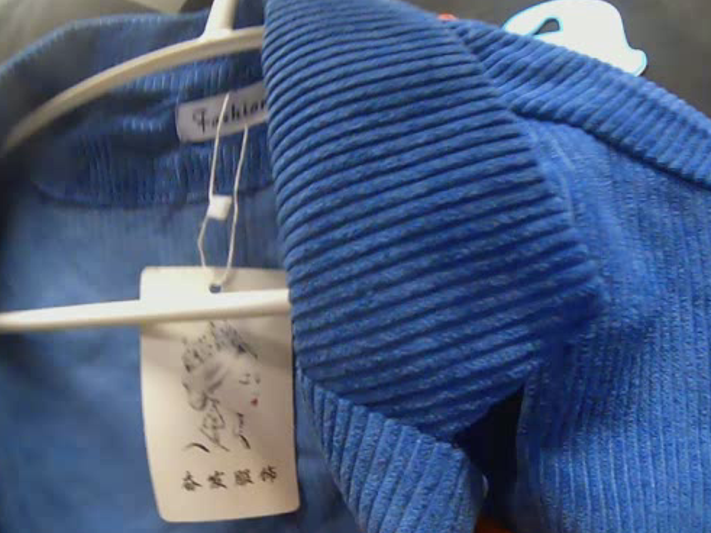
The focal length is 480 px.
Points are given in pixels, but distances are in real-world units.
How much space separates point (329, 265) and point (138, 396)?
0.360ft

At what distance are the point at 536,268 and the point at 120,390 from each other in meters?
0.150

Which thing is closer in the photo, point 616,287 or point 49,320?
point 616,287

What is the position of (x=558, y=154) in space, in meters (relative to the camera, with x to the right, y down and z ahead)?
(0.046, -0.031, 0.099)

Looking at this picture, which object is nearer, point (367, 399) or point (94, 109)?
point (367, 399)

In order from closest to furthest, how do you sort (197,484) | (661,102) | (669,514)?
(669,514) < (661,102) < (197,484)

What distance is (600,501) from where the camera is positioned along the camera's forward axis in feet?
0.271

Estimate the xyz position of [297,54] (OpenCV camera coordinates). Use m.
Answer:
(-0.015, -0.057, 0.098)

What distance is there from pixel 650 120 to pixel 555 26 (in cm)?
68.8

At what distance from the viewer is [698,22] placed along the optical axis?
0.447 meters

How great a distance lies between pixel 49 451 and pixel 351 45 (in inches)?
7.63

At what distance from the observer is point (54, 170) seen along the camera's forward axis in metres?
0.162

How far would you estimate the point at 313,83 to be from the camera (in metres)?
0.095

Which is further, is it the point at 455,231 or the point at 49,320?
the point at 49,320

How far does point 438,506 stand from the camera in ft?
0.273

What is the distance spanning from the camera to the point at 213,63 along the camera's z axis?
15.3 centimetres

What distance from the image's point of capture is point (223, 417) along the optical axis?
144mm

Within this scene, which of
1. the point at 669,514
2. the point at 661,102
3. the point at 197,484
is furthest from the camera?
the point at 197,484

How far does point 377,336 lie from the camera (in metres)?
0.088

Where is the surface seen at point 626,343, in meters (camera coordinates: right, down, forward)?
(0.060, 0.019, 0.089)

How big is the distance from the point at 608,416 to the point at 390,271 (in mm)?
63

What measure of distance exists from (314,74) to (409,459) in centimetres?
9.6

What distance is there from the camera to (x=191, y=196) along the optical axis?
0.534 ft
